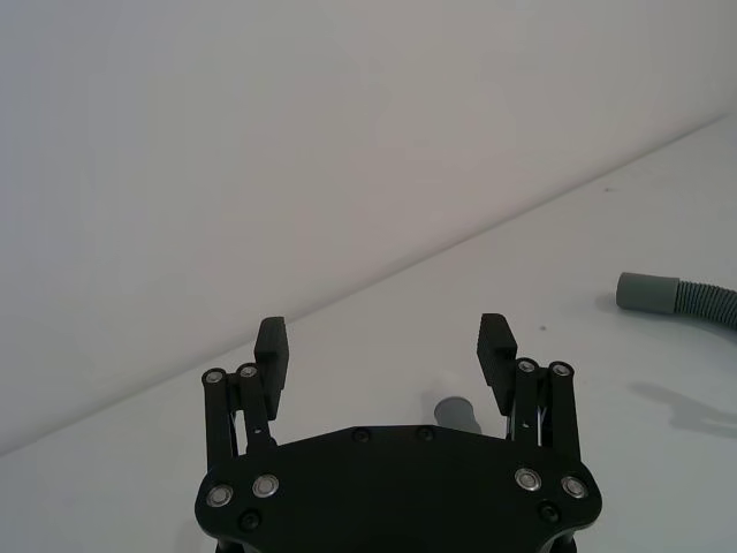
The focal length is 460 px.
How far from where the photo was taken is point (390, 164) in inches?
16.50

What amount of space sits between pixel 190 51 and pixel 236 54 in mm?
30

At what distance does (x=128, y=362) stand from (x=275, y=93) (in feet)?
0.753

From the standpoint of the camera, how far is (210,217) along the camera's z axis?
0.335 metres

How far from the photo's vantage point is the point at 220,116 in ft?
1.022

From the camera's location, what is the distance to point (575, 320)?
0.351 metres

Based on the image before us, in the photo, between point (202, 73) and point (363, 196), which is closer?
point (202, 73)

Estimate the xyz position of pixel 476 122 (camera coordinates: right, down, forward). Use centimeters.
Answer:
(11.1, -16.0, 46.3)

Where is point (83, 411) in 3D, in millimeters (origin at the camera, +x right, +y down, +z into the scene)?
(-204, 96, 322)

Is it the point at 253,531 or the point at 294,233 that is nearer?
the point at 253,531

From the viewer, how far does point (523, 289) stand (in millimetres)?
391

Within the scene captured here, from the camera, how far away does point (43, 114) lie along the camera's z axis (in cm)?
25.5

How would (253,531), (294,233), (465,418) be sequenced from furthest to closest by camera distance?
1. (294,233)
2. (465,418)
3. (253,531)

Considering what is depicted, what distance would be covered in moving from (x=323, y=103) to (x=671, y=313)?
0.313 m

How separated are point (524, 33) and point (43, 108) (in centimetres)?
42.3

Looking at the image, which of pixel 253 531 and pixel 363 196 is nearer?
pixel 253 531

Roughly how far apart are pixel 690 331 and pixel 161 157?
15.48 inches

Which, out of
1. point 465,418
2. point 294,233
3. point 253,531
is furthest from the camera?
point 294,233

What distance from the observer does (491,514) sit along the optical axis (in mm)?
89

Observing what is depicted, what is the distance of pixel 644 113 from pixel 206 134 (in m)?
0.582

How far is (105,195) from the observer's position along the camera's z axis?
0.289 m

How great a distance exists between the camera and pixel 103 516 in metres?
0.247

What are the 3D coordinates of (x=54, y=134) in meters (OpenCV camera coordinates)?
(-0.182, -0.084, 0.261)
